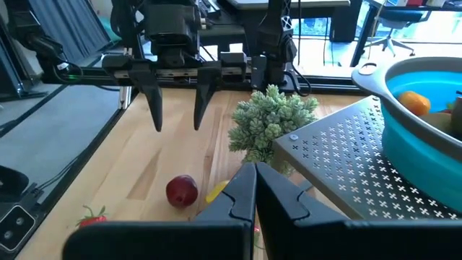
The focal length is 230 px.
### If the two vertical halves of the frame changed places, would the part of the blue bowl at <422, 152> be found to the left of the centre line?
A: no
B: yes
B: yes

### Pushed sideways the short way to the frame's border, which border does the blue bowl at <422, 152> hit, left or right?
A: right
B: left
A: right

